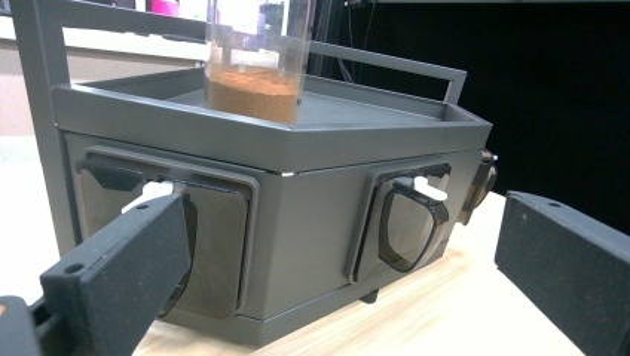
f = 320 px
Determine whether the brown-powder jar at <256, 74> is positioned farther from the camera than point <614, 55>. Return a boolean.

false

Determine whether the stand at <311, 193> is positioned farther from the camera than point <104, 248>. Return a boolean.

true

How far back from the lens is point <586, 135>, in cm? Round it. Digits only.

90

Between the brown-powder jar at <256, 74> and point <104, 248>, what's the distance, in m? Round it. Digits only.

0.12

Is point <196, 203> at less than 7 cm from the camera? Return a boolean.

false

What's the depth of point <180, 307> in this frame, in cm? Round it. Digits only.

16

